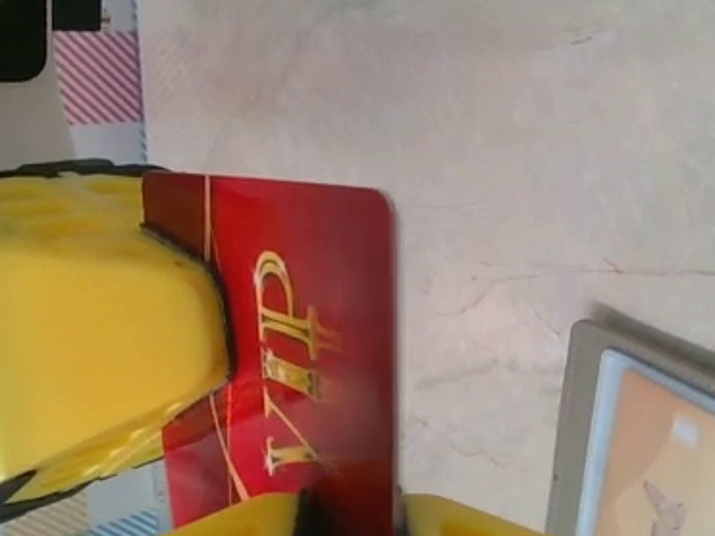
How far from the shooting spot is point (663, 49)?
23.5 cm

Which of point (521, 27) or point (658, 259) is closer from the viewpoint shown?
point (658, 259)

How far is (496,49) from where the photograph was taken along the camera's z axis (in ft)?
0.969

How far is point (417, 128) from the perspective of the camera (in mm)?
346

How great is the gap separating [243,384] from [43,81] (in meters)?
0.101

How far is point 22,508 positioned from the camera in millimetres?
128

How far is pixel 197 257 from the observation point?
0.103m

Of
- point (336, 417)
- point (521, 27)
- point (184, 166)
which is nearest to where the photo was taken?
point (336, 417)

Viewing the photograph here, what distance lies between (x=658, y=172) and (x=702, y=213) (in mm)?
20

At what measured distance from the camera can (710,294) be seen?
0.771 ft

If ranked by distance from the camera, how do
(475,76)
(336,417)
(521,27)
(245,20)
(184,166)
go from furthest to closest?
1. (184,166)
2. (245,20)
3. (475,76)
4. (521,27)
5. (336,417)

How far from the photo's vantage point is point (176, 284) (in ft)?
0.320

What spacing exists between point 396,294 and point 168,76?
1.936 feet

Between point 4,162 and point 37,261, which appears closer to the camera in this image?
point 37,261

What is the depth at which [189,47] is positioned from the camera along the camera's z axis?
1.858 feet

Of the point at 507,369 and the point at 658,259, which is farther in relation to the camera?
the point at 507,369

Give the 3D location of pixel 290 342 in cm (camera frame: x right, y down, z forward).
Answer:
(-0.8, 0.9, 8.9)

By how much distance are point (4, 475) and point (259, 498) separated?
1.57 inches

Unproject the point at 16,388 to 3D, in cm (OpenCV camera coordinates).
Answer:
(-4.6, 1.6, 10.0)

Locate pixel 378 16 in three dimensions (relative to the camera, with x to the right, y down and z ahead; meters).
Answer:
(0.010, -0.120, 0.357)

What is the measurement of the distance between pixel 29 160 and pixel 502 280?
0.201m

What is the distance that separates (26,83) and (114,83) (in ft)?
1.939

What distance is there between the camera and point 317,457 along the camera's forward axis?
8.8 centimetres
